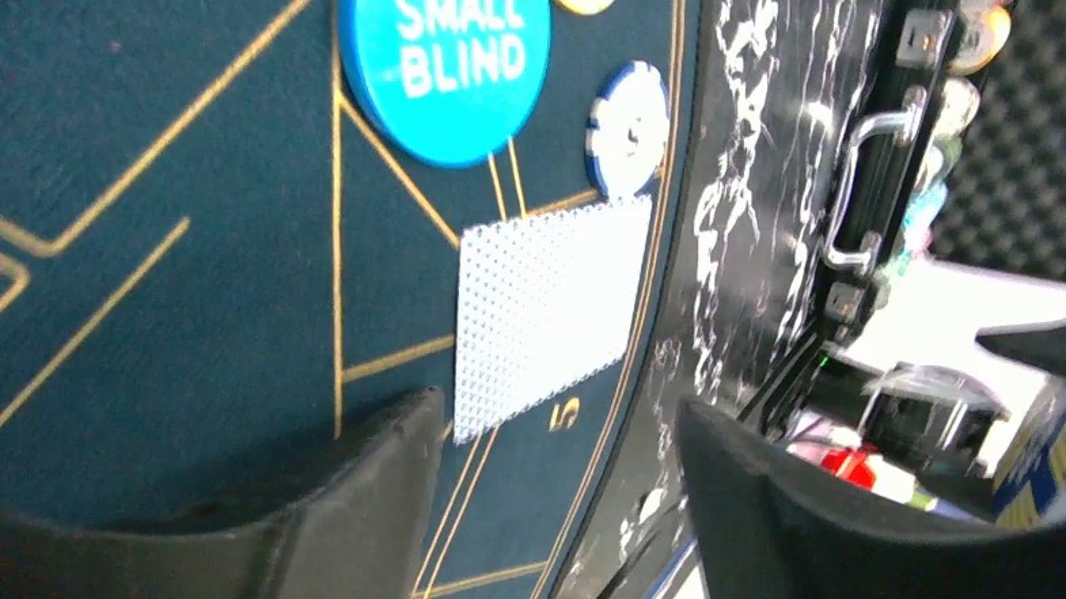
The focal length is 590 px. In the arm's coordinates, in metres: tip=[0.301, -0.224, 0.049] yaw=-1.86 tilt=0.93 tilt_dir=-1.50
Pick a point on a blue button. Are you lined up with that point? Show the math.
Blue button: at (446, 57)
Where the gripper would land if lowered straight down: (479, 361)
Offset right in the picture ~ -0.007 m
Offset up in the picture ~ 0.079 m
Picture right, in the arm's axes = (cos(yaw), sin(yaw)) = (cos(-1.86), sin(-1.86)) = (-0.285, -0.958)
Picture up, in the arm's axes = (-sin(yaw), cos(yaw)) = (0.958, -0.285)
Move = offset right * picture right + offset up * picture up = -0.007 * (-0.285, -0.958) + 0.079 * (0.958, -0.285) = (0.078, -0.016) m
New position = tip + move = (0.301, -0.224) + (0.078, -0.016) = (0.379, -0.240) m
Length of the move = sqrt(0.078**2 + (-0.016)**2) = 0.080 m
Lined up (within 0.02 m)? 0.080 >= 0.02, so no
